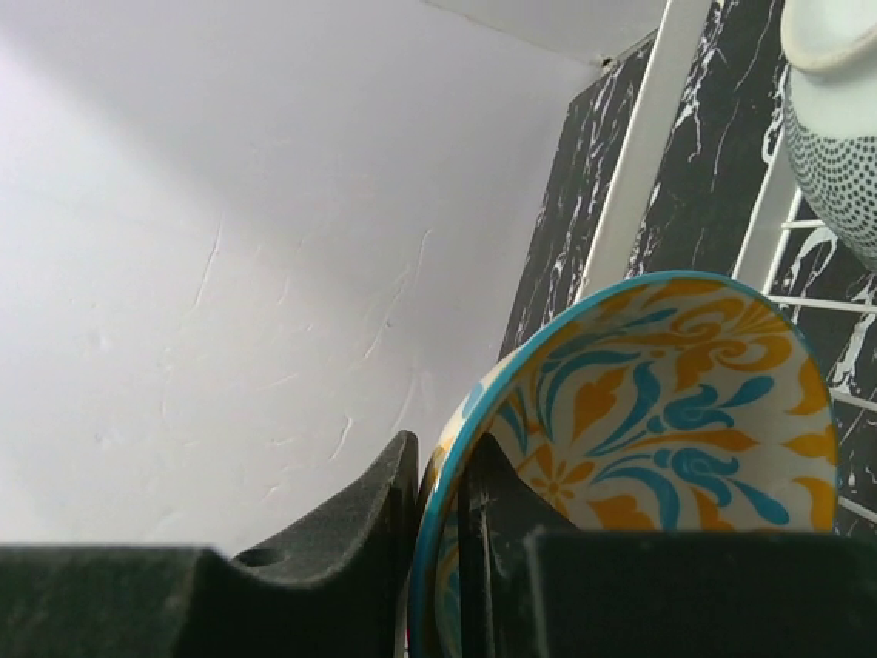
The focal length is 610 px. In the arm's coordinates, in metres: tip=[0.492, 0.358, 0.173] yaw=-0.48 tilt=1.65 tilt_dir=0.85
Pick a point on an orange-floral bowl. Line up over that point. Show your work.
Orange-floral bowl: at (665, 407)
Spot straight below the gripper: (703, 511)
Error right in the image: about 0.019 m (measured in the arm's xy plane; from this camera angle, the point appears left of the landing spot)
Error up in the image: about 0.016 m
Image right, in the arm's axes = (cos(yaw), sin(yaw)) = (cos(-0.48), sin(-0.48)) = (0.887, -0.462)
Image up, in the arm's axes = (-sin(yaw), cos(yaw)) = (0.462, 0.887)
Move = error right * image right + error up * image up = 0.019 * (0.887, -0.462) + 0.016 * (0.462, 0.887) = (0.024, 0.005) m
Goal = tip + move = (0.492, 0.358) + (0.024, 0.005) = (0.516, 0.363) m
Distance to move = sqrt(0.024^2 + 0.005^2) = 0.025 m
Lined up to begin with (within 0.02 m)? 0.025 >= 0.02, so no
